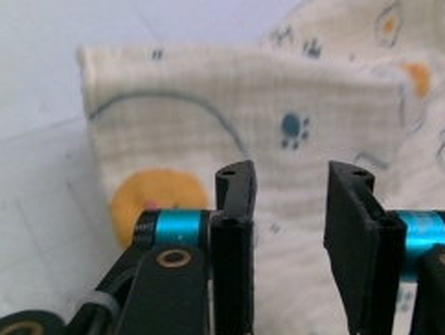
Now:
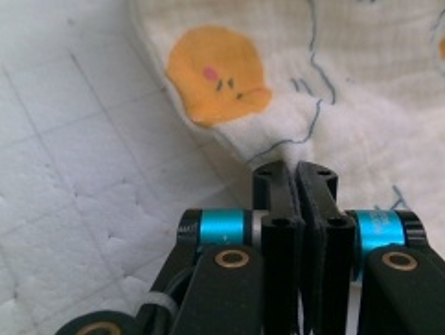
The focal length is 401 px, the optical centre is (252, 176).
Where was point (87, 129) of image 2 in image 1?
[78, 246]
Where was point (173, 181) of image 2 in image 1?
hidden
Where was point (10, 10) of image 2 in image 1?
[21, 149]
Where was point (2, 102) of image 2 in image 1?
[14, 227]
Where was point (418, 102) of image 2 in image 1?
hidden
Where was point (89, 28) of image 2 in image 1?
[82, 160]
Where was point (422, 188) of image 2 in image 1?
hidden
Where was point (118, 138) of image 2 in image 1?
[103, 252]
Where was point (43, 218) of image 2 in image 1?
hidden
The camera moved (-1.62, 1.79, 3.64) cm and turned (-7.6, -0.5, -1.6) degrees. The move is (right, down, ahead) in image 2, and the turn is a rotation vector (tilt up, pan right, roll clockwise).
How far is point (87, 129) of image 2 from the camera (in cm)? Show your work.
Same point in image 1: (78, 246)
Lens distortion: small
Without the rotation = (78, 246) rotated by (7.6, 0.5, 1.6) degrees = (83, 187)
Disparity in y = 187 − 129 = 58 px
Pixels from centre = 187 − 176 = 11 px
Depth = (focal length × move down − pixels from centre × move ahead) ÷ disparity = (401 × 1.79 − 11 × 3.64) ÷ 58 = (717.79 − 40.04) ÷ 58 = 677.75 ÷ 58 = 11.7 cm
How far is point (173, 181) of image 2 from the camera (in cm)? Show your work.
Same point in image 1: hidden, so can't triangulate
Estimated depth ≈ 11.7 cm
